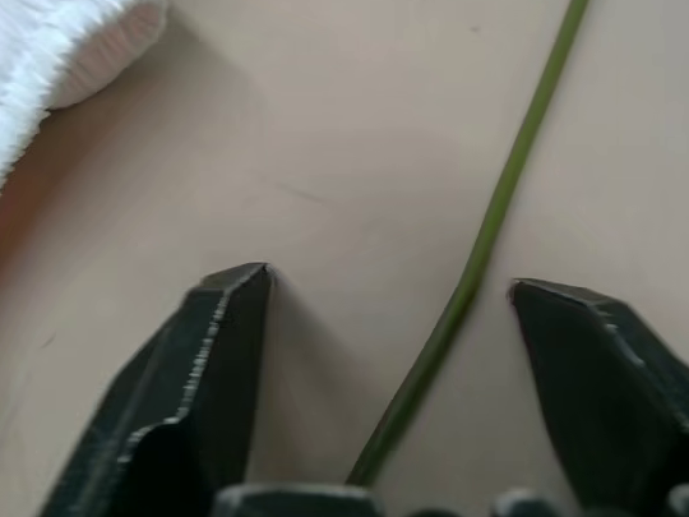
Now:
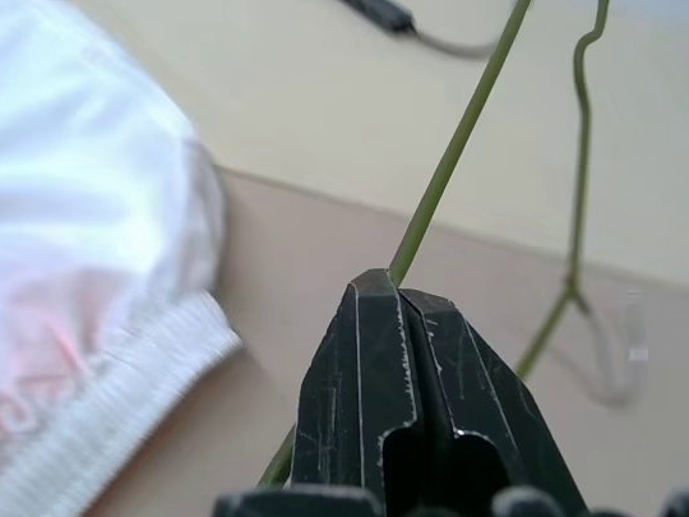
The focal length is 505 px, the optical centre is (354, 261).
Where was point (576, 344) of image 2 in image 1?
out of view
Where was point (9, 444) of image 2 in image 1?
out of view
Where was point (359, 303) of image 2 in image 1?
on the gripper
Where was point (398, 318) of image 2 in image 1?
on the gripper
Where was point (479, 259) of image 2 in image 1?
out of view
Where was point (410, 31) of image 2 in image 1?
out of view
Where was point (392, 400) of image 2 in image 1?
on the gripper
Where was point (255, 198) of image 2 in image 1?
out of view
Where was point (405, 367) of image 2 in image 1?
on the gripper
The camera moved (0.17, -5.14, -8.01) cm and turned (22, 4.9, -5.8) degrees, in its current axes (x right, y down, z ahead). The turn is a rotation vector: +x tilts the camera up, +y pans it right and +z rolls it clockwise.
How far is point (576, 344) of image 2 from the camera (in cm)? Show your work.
Same point in image 1: out of view, so can't triangulate
Depth by eye ~ 24.1 cm
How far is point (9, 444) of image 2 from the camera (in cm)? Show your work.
Same point in image 1: out of view, so can't triangulate
Depth by eye ~ 15.5 cm
